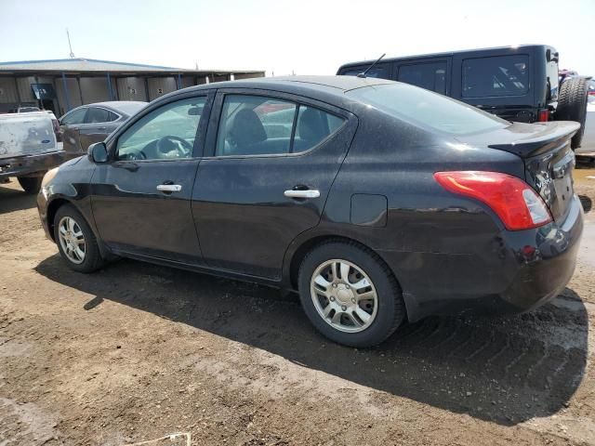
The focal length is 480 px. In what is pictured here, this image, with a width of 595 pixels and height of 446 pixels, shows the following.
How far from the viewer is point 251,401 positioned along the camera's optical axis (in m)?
2.63

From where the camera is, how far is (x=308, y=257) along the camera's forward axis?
3066mm

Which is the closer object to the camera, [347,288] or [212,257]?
[347,288]

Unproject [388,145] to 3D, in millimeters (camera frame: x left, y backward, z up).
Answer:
(-522, -2770, 447)

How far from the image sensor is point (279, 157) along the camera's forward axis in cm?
313

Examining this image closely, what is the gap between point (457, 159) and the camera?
2537 mm

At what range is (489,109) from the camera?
6.83m

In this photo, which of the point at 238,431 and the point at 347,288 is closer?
the point at 238,431

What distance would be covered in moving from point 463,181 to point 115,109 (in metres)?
9.27

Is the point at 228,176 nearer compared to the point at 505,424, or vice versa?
the point at 505,424

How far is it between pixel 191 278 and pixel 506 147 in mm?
2941

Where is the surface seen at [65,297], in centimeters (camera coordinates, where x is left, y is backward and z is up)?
(201, -416, -65)

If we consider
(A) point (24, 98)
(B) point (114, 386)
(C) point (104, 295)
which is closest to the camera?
(B) point (114, 386)

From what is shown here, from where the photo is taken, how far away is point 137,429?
8.11ft

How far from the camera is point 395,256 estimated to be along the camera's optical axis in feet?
8.83

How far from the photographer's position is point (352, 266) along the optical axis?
9.43 ft

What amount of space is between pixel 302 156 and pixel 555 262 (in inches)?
60.9

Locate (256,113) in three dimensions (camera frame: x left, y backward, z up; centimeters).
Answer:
(29, -337, 77)

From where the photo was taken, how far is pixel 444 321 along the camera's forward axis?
332cm

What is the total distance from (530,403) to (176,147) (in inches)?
115

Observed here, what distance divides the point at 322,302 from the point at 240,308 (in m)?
0.89

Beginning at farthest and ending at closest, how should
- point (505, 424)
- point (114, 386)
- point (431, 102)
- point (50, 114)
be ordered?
1. point (50, 114)
2. point (431, 102)
3. point (114, 386)
4. point (505, 424)

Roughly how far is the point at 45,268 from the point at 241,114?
2939mm
